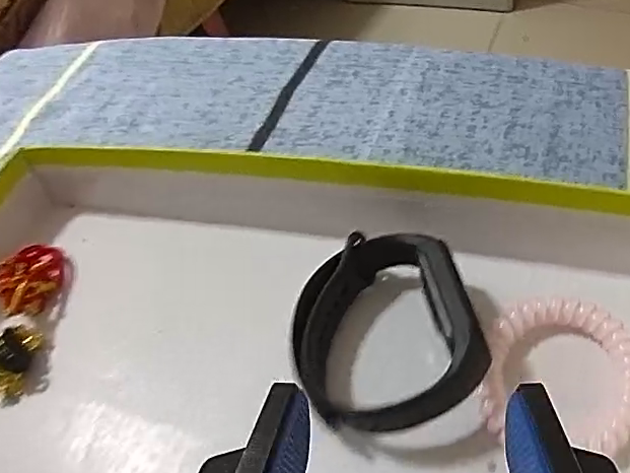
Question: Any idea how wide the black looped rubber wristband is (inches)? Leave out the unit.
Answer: 2.0

